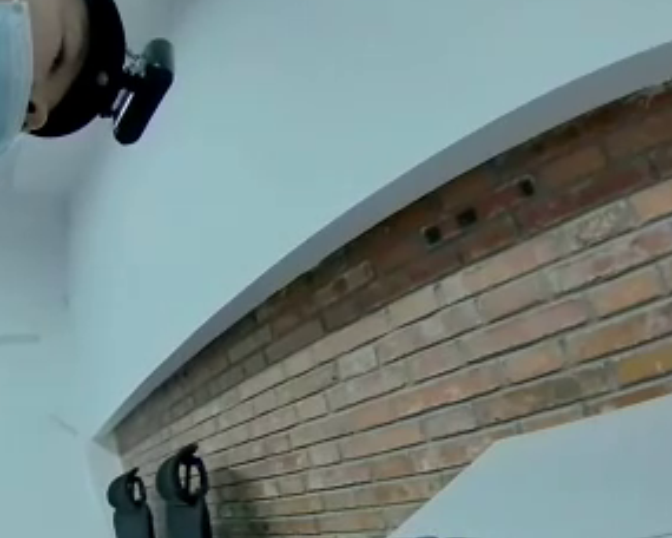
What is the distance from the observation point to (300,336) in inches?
35.22

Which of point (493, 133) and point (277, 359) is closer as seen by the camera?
point (493, 133)

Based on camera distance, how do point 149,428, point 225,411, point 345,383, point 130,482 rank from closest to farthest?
point 345,383, point 225,411, point 130,482, point 149,428

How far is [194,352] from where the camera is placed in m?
1.14

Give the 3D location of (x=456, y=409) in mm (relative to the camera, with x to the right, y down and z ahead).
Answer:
(216, 254, 592)

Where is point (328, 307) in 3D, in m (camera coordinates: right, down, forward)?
(-0.018, 0.088, 0.840)

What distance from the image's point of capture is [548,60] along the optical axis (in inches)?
17.45

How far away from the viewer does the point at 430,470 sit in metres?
0.61

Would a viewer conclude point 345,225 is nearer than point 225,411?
Yes

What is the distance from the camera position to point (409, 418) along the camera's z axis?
65.7cm

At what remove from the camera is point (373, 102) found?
644 mm

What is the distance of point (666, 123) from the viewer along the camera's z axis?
0.42 m

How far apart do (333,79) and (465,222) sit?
1.288ft

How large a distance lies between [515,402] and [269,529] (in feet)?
2.90

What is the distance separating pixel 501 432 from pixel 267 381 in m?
0.65

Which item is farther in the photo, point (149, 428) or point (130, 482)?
point (149, 428)

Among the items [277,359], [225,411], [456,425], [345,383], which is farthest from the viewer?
[225,411]

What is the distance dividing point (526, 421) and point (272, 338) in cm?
68.2

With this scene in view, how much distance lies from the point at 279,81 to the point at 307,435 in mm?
848

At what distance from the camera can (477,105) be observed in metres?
0.51

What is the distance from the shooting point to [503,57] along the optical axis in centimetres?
49.0

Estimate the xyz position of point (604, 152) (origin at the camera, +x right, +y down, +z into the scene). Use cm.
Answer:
(41.9, -21.9, 48.8)

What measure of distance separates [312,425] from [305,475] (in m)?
0.15
